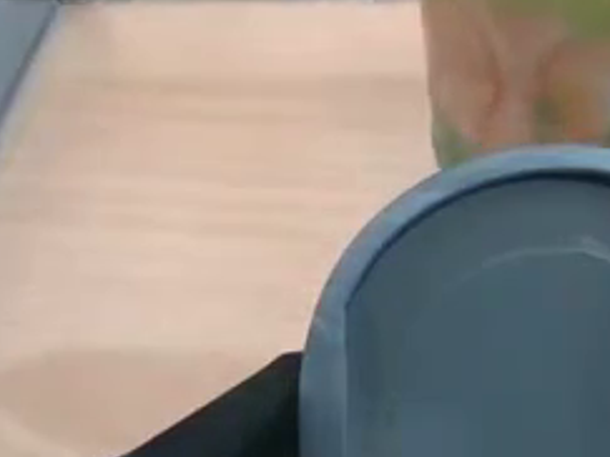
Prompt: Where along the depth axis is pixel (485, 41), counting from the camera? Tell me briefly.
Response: The depth of pixel (485, 41) is 0.147 metres.

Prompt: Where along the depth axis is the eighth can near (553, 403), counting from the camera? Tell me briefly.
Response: The depth of the eighth can near (553, 403) is 0.093 metres.

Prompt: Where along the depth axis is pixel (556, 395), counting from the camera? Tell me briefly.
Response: The depth of pixel (556, 395) is 0.093 metres.

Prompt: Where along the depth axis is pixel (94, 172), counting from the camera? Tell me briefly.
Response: The depth of pixel (94, 172) is 0.229 metres.

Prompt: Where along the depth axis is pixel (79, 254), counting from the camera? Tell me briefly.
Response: The depth of pixel (79, 254) is 0.213 metres.

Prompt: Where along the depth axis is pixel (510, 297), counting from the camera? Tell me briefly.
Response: The depth of pixel (510, 297) is 0.095 metres.

